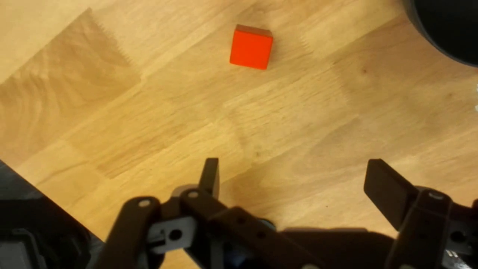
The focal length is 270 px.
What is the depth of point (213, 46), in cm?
26.6
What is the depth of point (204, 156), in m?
0.332
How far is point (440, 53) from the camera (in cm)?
25.9
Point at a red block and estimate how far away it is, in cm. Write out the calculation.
Pixel: (251, 49)
Edge pixels: (247, 67), (255, 27)
Apparent size = √((255 − 247)² + (67 − 27)²) = 41 px
Real size ≈ 3.5 cm
Depth = focal length × real size ÷ apparent size = 270 × 3.5 ÷ 41 = 23.0 cm
